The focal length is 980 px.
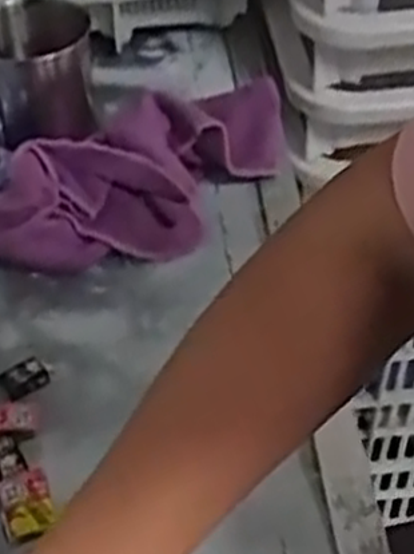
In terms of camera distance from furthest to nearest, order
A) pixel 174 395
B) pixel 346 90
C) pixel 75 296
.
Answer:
1. pixel 346 90
2. pixel 75 296
3. pixel 174 395

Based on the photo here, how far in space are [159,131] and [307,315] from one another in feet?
0.964

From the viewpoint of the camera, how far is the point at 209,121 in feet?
2.065

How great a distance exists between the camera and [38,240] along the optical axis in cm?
60.7

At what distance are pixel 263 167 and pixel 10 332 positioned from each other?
20.6 centimetres

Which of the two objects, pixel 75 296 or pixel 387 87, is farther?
pixel 387 87

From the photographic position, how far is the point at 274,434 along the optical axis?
390mm

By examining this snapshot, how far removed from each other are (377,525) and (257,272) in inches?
6.12

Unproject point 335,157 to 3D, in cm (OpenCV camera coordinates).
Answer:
(9.9, -9.2, 77.3)

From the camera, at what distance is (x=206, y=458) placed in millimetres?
377

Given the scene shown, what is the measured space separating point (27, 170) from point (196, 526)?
0.322 metres

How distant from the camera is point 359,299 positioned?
1.306ft

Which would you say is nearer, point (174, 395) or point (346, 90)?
point (174, 395)

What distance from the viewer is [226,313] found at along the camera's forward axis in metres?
0.405

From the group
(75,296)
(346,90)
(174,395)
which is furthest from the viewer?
(346,90)

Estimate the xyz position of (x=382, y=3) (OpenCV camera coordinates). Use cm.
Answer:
(11.5, -18.0, 66.5)

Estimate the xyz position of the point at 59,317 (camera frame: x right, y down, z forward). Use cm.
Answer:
(-8.9, 2.5, 58.6)

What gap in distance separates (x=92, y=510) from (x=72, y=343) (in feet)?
0.674

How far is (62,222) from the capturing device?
24.29 inches

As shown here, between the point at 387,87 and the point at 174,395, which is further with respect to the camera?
the point at 387,87

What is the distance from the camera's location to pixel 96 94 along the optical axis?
0.714 meters

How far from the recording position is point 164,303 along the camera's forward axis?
59.6 centimetres

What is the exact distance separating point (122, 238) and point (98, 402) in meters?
0.114
